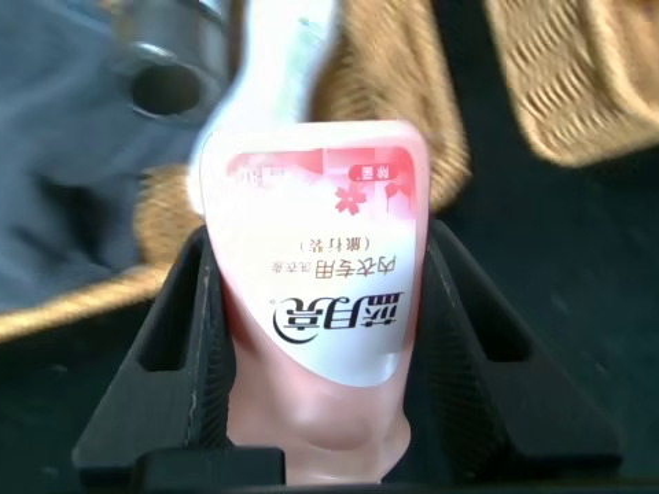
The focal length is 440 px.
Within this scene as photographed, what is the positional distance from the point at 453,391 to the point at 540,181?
206mm

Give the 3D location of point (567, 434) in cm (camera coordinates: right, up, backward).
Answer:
(3.5, -2.7, -6.9)

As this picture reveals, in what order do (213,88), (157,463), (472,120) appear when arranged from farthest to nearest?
(472,120)
(213,88)
(157,463)

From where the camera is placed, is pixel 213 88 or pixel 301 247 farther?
pixel 213 88

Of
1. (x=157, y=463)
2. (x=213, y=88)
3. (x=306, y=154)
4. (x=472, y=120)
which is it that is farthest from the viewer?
(x=472, y=120)

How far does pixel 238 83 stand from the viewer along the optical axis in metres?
0.204

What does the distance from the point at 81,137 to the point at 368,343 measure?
15.1 cm

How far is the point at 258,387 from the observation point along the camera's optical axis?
0.106m

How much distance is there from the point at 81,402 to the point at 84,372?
16 mm

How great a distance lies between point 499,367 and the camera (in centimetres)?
7.9

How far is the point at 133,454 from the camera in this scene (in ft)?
0.199

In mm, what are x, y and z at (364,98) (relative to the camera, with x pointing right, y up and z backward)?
(17, 78, -234)

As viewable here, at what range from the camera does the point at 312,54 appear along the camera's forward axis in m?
0.206

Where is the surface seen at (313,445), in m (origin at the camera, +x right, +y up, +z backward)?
(-0.004, -0.049, -0.110)

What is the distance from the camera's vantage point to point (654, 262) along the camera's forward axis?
268 millimetres

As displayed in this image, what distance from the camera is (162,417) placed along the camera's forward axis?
2.60 inches

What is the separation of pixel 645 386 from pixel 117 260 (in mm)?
290

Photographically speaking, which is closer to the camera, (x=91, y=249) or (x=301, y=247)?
(x=301, y=247)

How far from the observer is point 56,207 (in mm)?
175

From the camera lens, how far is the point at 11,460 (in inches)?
8.25

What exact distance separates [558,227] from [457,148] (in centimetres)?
10.9

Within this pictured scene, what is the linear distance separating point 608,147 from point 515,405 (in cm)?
22.0

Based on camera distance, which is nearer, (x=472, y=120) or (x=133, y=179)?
(x=133, y=179)
